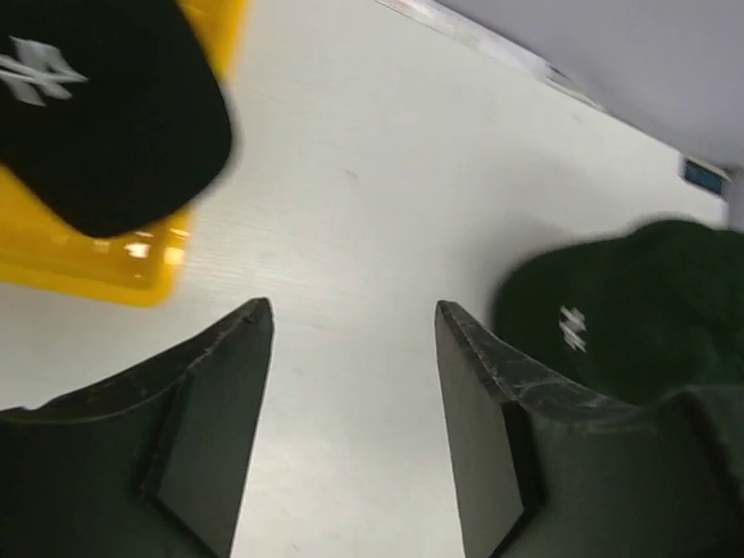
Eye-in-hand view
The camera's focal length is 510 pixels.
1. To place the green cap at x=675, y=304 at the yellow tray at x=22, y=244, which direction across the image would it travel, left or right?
left
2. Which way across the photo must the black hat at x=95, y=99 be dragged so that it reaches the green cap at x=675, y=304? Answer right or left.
right
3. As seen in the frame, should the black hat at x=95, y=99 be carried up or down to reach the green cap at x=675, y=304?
down
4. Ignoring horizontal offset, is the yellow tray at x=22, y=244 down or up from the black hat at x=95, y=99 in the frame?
down
